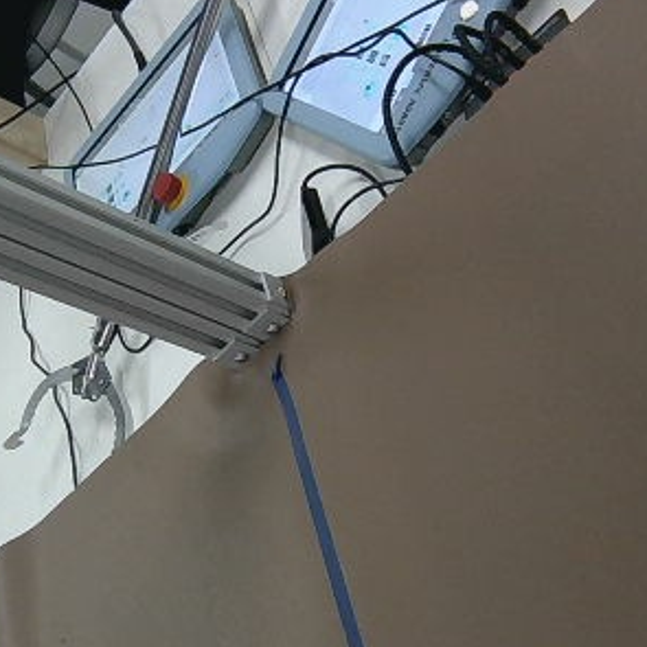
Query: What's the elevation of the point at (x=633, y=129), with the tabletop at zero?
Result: 0 mm
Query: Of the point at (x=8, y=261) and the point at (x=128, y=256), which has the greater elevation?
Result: the point at (x=8, y=261)
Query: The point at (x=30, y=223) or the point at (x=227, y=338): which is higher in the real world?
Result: the point at (x=30, y=223)
